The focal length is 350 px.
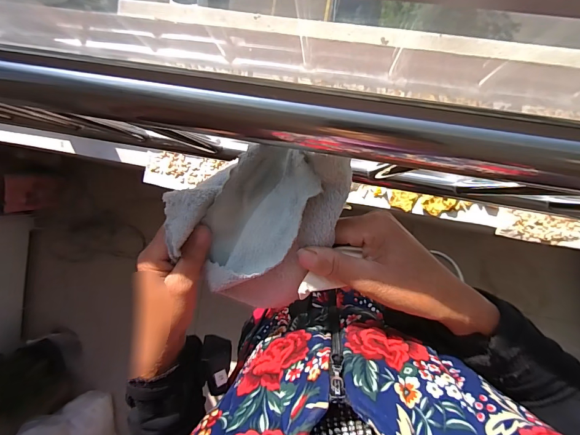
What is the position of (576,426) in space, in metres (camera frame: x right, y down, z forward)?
(0.216, 0.158, 0.268)

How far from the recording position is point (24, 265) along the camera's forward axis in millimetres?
1367

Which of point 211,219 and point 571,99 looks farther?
point 571,99

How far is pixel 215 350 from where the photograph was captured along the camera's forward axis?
1.169 ft

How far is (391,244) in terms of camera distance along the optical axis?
254mm

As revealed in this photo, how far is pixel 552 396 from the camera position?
0.298 meters

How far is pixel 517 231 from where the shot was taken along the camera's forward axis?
667 millimetres

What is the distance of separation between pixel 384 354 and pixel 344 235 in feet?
0.308

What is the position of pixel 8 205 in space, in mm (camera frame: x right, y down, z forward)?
(-979, -42, 1186)

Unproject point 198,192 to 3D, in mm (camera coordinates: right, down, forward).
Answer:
(-76, -21, 288)

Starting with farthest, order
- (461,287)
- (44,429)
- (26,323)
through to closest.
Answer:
1. (26,323)
2. (44,429)
3. (461,287)

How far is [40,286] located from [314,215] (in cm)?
160.6

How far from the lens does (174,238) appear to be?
0.939ft

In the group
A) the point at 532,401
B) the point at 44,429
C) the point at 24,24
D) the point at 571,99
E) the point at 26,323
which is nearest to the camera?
the point at 532,401

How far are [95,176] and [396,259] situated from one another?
4.735 feet

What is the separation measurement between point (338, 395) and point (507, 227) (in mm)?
590

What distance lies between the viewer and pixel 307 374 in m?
0.248

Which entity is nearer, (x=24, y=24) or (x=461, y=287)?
(x=461, y=287)

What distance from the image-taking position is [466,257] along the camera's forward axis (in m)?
1.314

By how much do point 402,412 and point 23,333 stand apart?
1.707 metres

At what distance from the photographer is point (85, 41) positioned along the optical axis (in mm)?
565

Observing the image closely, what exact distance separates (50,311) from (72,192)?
0.536 metres
